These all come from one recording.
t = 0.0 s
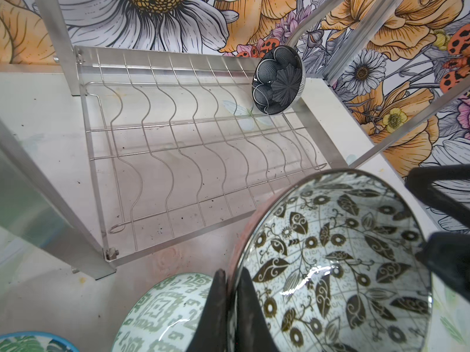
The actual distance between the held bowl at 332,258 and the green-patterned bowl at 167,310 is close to 0.170 meters.
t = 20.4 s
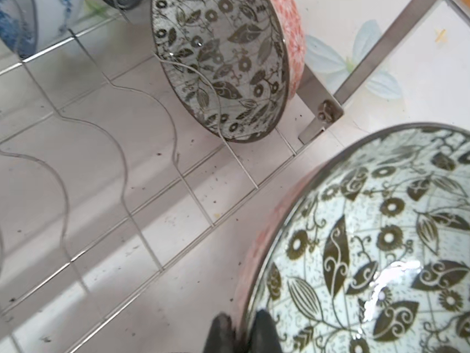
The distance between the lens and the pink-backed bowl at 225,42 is 0.268 meters.
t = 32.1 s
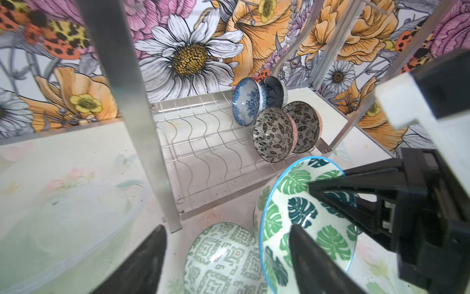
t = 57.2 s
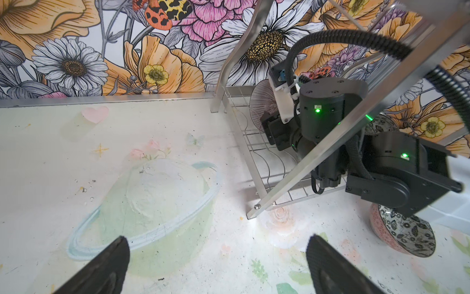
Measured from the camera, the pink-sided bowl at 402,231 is 0.433 meters away.
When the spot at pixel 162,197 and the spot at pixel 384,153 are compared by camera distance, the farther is the spot at pixel 162,197.
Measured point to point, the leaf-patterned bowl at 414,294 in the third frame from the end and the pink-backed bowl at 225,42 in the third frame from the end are 0.195 meters apart.
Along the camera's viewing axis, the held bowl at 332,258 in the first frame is 0.141 meters out.
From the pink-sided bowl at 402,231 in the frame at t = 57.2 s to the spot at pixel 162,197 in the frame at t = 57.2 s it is 0.512 meters.
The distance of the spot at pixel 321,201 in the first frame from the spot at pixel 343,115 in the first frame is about 0.533 meters.
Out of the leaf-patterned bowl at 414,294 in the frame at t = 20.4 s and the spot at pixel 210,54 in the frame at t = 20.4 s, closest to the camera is the leaf-patterned bowl at 414,294 in the frame at t = 20.4 s.
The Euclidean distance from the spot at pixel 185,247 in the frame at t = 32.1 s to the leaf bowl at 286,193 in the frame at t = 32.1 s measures 0.209 meters.
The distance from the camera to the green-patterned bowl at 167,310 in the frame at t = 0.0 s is 0.207 meters.
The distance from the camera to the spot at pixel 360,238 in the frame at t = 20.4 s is 0.152 meters.
